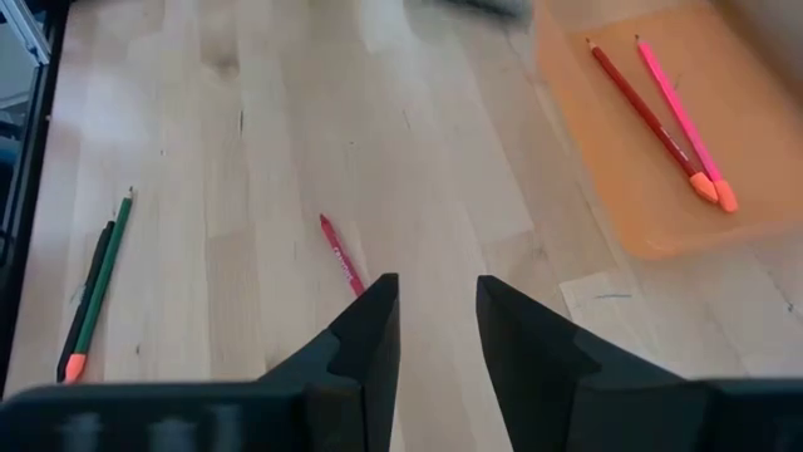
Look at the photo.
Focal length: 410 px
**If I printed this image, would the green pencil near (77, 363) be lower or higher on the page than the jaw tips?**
lower

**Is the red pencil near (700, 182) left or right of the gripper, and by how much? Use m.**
0.22 m right

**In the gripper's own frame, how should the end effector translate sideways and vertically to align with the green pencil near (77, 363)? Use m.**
0.28 m left, 0.17 m down

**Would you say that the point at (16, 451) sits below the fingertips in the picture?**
yes

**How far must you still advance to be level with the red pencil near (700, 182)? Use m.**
0.21 m

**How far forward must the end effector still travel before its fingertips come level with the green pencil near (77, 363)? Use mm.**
177 mm

